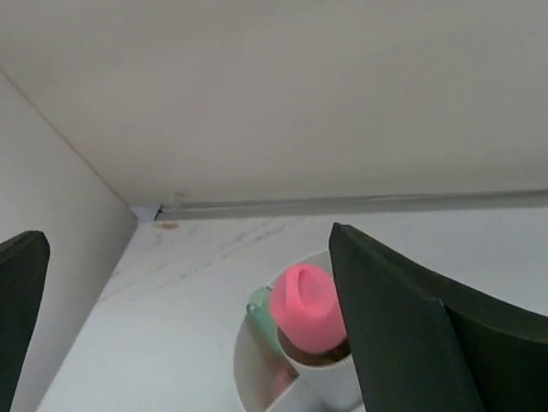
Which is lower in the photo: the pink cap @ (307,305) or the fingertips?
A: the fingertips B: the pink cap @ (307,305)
B
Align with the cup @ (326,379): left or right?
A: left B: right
B
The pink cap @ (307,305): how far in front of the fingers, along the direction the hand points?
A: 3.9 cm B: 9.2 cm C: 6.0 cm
A
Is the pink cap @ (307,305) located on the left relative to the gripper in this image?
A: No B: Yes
A
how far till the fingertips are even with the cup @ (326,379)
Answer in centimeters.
1.2 cm
